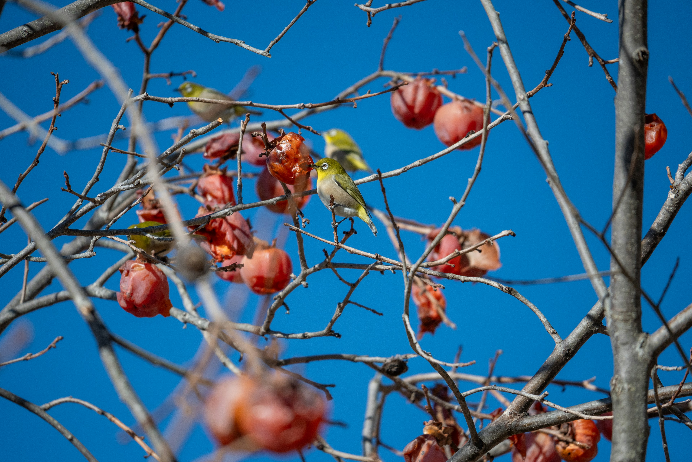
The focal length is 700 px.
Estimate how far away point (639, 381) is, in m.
0.288
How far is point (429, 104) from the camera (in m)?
0.654
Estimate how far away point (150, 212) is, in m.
0.508
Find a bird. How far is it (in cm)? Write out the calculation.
Location: (210, 106)
Opposite edges: (176, 89), (260, 113)
Size in the image = √((260 - 176)² + (113 - 89)²) = 87 px
True size ≈ 9.8 cm
Depth = focal length × true size / size in the image = 700 × 9.8 / 87 = 78.9 cm
